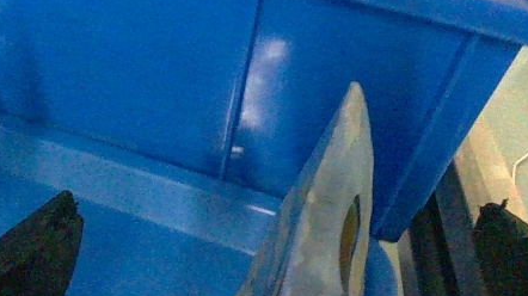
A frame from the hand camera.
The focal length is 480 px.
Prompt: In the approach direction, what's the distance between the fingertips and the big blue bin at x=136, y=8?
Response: 15.6 centimetres.

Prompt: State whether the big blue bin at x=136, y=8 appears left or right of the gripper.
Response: Left.

